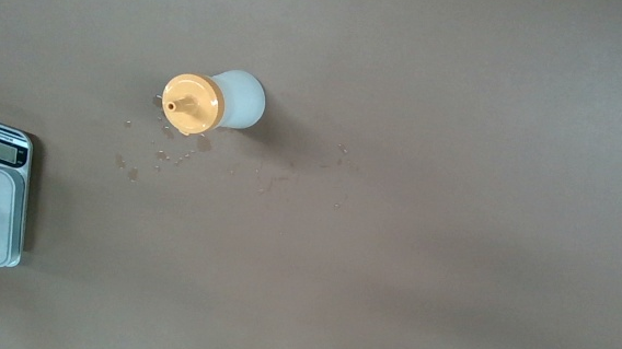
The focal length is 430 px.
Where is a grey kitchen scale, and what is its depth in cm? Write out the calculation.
Position in the image: (7, 147)
Opposite edges: (6, 126), (6, 266)
Apparent size = 266 - 126 = 140 px
Actual size ≈ 19.6 cm
Depth = focal length · actual size / apparent size = 430 · 19.6 / 140 = 60.2 cm
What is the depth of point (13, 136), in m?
0.551
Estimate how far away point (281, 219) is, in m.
0.585
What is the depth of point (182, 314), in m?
0.643
